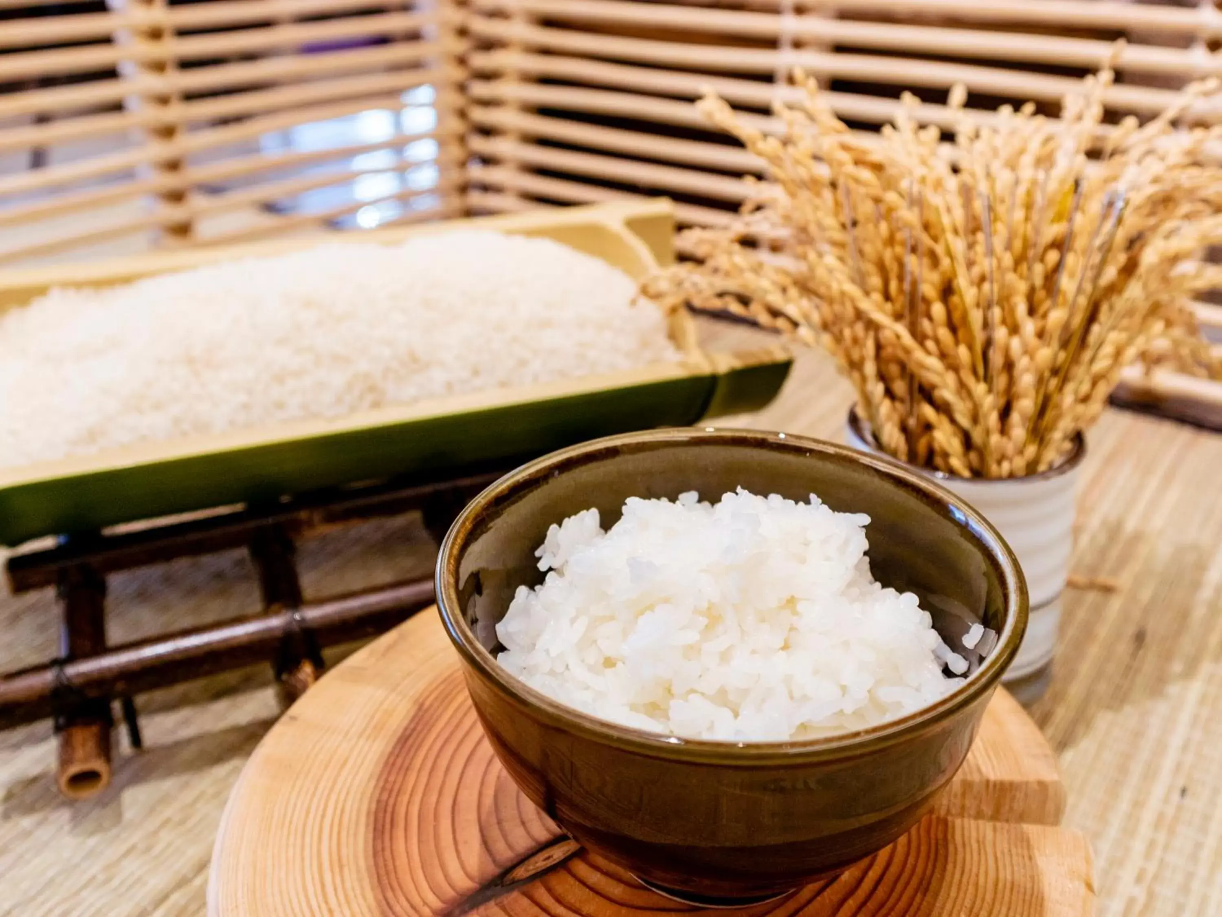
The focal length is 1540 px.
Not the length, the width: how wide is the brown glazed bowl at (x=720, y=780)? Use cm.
10.5
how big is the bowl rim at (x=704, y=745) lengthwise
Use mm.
116
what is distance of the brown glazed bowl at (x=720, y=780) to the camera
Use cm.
28.2
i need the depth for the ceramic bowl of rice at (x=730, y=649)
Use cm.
31.6
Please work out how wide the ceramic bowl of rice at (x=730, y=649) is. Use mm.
116
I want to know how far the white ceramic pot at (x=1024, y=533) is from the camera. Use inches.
17.1
